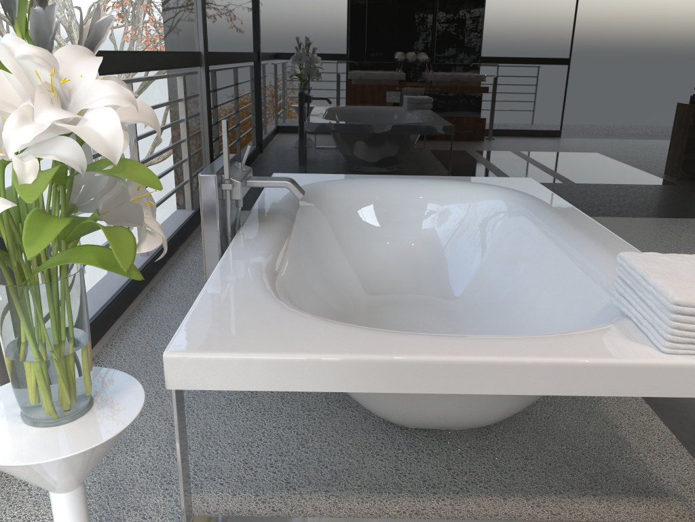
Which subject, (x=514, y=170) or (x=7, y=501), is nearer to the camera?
(x=7, y=501)

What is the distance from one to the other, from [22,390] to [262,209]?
143cm

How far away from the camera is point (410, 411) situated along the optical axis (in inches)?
62.6

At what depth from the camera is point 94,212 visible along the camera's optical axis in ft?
3.23

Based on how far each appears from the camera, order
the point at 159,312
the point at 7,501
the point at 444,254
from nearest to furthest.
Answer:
the point at 7,501 → the point at 159,312 → the point at 444,254

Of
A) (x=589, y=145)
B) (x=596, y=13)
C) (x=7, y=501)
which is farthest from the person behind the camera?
(x=589, y=145)

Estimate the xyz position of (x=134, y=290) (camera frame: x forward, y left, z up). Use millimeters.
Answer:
(2752, 976, -162)

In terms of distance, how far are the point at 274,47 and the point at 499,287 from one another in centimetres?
240

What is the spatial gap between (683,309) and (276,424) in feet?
3.86

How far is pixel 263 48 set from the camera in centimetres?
399

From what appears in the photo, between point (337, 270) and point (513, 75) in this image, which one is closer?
point (337, 270)

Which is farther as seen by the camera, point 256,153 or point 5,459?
point 256,153

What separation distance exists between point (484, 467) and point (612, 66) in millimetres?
3303

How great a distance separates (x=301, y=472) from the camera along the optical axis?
5.42ft

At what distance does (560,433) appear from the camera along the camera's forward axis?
6.04 ft

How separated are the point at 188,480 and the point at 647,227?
3.70 m

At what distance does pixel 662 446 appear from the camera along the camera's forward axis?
5.87 feet

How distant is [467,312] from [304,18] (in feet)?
7.81

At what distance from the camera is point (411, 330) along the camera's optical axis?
2.45 metres

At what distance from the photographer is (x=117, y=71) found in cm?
250

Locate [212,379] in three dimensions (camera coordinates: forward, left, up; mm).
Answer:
(1243, 280, -257)

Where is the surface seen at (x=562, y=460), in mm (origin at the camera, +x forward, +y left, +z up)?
(1718, -613, -586)

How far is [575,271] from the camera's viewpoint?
197 centimetres
